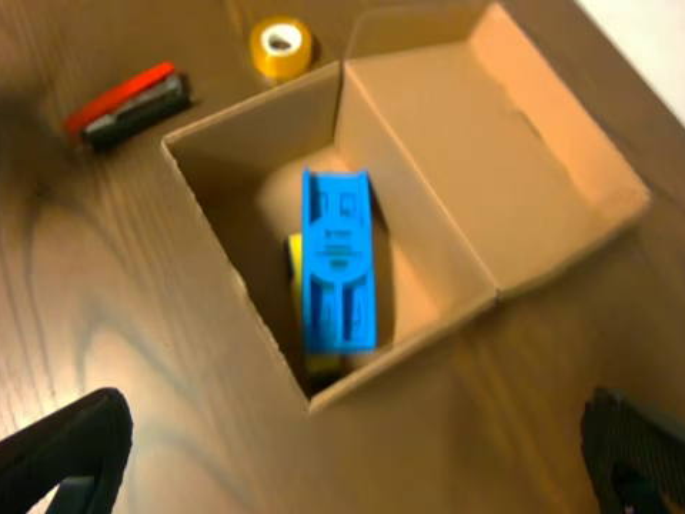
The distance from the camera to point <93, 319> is 355 mm.
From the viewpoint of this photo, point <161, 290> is 366 mm away.
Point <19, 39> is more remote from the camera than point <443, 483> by 84 mm.
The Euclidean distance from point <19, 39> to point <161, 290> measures 279 mm.
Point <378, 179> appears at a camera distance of 367 mm.
